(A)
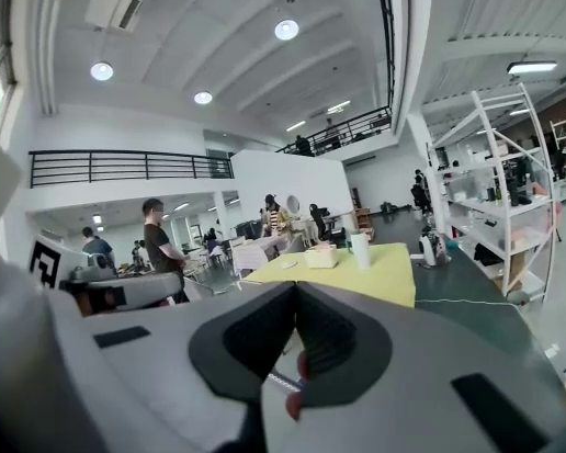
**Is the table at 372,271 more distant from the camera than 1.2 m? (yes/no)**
No.

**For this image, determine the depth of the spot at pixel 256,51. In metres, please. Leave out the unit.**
3.48

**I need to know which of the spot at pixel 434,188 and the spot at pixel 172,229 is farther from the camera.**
spot at pixel 172,229

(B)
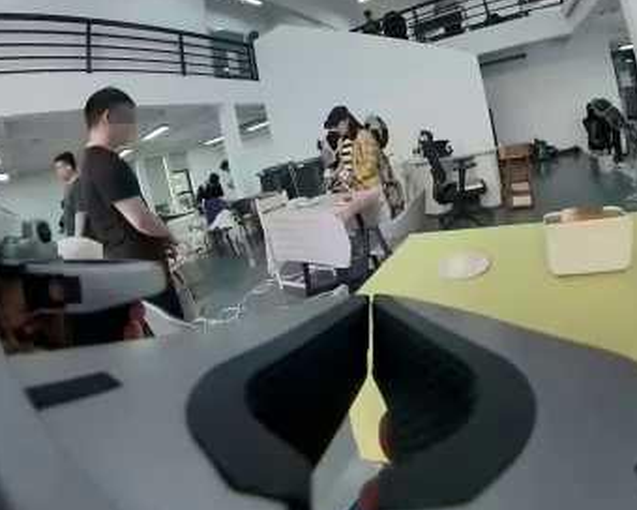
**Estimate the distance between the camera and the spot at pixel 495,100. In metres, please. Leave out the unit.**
4.58

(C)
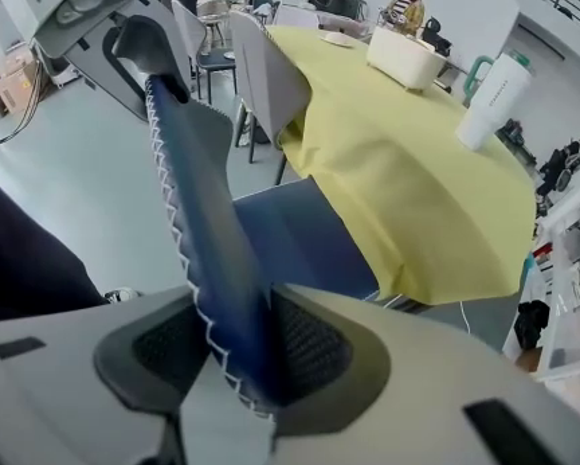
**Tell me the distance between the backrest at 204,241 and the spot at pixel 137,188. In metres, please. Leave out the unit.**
1.26

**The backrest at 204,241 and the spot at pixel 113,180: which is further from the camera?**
spot at pixel 113,180

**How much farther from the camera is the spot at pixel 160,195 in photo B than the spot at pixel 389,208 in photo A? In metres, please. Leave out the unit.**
2.60

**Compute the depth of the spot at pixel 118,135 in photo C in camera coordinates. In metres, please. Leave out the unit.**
1.08

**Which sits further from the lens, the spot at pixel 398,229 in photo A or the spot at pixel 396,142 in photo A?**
spot at pixel 396,142 in photo A

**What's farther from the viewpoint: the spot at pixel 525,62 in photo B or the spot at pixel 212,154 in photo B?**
spot at pixel 212,154 in photo B

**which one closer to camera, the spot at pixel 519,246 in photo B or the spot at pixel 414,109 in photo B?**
spot at pixel 519,246 in photo B

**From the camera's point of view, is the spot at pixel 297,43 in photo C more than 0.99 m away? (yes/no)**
No.

